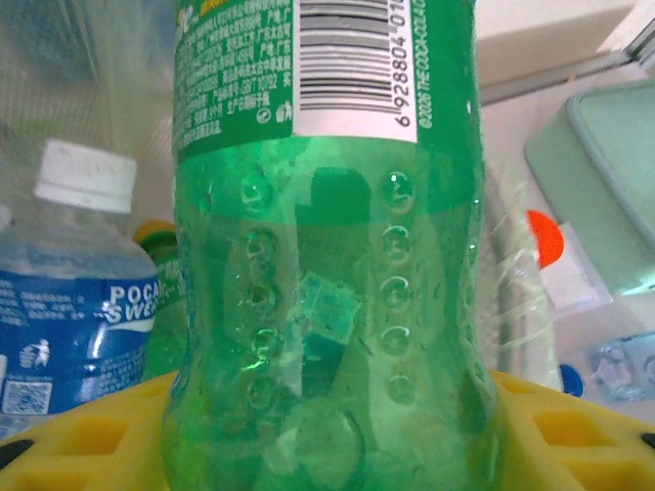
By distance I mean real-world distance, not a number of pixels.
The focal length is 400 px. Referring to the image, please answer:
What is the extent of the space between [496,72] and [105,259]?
0.57 meters

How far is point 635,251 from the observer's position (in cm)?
39.5

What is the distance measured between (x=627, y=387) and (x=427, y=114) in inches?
16.74

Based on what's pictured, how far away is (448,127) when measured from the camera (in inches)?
2.44

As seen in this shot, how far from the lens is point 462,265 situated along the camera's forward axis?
0.213 feet

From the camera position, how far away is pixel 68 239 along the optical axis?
136 millimetres

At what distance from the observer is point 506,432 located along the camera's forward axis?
0.226 ft

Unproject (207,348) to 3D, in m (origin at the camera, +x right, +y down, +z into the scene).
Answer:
(-0.019, 0.016, 0.063)

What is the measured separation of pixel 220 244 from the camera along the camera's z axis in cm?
6.2

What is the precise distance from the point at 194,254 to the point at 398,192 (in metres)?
0.03

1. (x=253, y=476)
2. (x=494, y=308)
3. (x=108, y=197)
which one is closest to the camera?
(x=253, y=476)

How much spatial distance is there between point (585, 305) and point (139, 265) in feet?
1.50

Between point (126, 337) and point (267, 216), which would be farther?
point (126, 337)

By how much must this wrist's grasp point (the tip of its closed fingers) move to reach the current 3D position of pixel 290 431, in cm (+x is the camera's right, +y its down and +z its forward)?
(-0.7, -1.0, -3.9)

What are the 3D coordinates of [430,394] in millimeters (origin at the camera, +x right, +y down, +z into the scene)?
(15, 21, 57)

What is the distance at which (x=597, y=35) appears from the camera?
574 millimetres

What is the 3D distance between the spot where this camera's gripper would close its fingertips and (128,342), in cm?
8.7

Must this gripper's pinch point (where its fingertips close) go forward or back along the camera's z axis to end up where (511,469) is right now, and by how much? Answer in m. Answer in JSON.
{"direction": "back", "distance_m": 0.026}

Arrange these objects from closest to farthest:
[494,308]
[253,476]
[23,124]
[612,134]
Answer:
[253,476] → [494,308] → [23,124] → [612,134]

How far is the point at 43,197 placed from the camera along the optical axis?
13.7cm

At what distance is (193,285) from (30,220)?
0.355 ft

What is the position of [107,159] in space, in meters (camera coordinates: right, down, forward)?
(-0.079, -0.031, 0.143)

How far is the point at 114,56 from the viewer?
19.0cm

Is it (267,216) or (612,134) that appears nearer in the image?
(267,216)

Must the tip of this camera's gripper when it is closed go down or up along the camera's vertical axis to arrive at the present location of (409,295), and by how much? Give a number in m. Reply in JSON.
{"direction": "up", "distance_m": 0.028}

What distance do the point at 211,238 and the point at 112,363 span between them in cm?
10.2

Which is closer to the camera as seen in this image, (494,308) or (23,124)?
(494,308)
